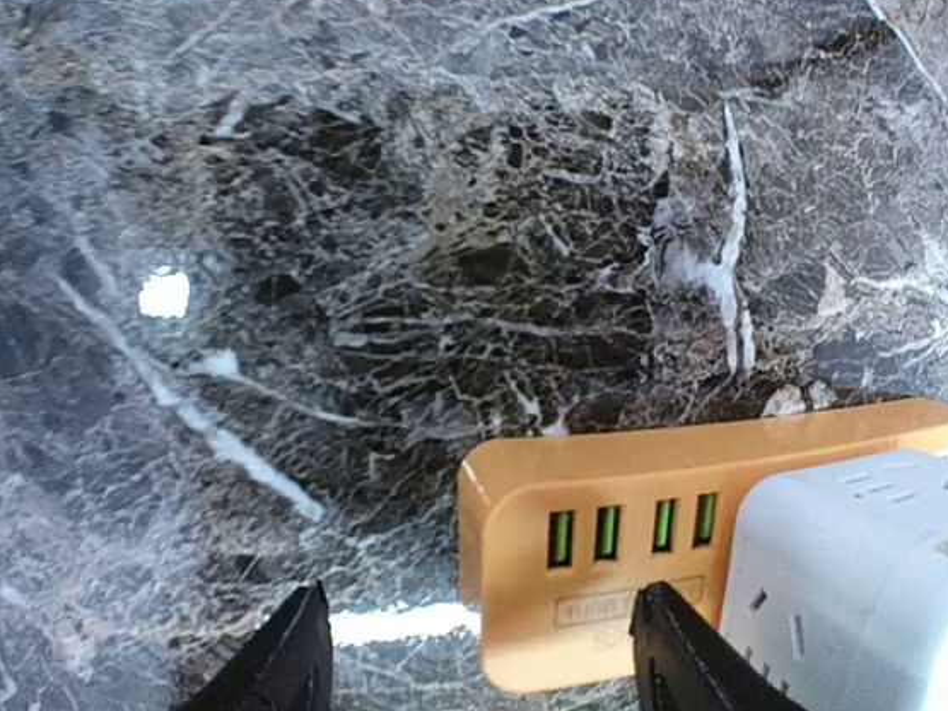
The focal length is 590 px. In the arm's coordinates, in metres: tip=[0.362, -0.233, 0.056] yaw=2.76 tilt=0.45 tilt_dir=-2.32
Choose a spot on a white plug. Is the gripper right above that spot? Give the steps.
White plug: at (883, 585)
Going straight down, the gripper lands at: (481, 594)
Gap right in the picture ≈ 0.050 m
Gap up in the picture ≈ 0.014 m
Picture right, in the arm's axes = (cos(yaw), sin(yaw)) = (cos(2.76), sin(2.76)) = (-0.928, 0.372)
Picture up, in the arm's axes = (-sin(yaw), cos(yaw)) = (-0.372, -0.928)
Move = gap right * picture right + gap up * picture up = 0.050 * (-0.928, 0.372) + 0.014 * (-0.372, -0.928) = (-0.052, 0.006) m
Goal = tip + move = (0.362, -0.233) + (-0.052, 0.006) = (0.310, -0.227) m
Distance to move = sqrt((-0.052)^2 + 0.006^2) = 0.052 m
Lined up (within 0.02 m)? 0.052 >= 0.02, so no
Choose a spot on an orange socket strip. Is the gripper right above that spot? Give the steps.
Orange socket strip: at (576, 522)
Going straight down, the gripper lands at: (481, 594)
Gap right in the picture ≈ 0.018 m
Gap up in the picture ≈ 0.014 m
Picture right, in the arm's axes = (cos(yaw), sin(yaw)) = (cos(2.76), sin(2.76)) = (-0.928, 0.372)
Picture up, in the arm's axes = (-sin(yaw), cos(yaw)) = (-0.372, -0.928)
Move = gap right * picture right + gap up * picture up = 0.018 * (-0.928, 0.372) + 0.014 * (-0.372, -0.928) = (-0.022, -0.006) m
Goal = tip + move = (0.362, -0.233) + (-0.022, -0.006) = (0.340, -0.239) m
Distance to move = sqrt((-0.022)^2 + (-0.006)^2) = 0.023 m
Lined up (within 0.02 m)? 0.023 >= 0.02, so no
